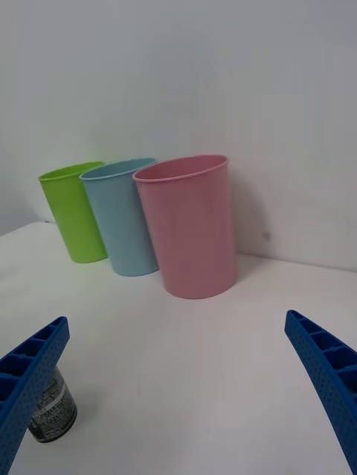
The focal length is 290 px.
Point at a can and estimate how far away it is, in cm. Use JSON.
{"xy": [56, 413], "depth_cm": 32.0}
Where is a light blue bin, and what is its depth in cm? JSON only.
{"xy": [126, 215], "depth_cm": 57.1}
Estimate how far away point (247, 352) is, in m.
0.394
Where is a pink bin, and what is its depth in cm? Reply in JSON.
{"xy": [193, 223], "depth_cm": 46.0}
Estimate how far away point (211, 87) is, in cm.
51.3
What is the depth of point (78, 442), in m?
0.321
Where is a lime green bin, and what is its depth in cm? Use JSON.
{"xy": [75, 211], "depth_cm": 67.6}
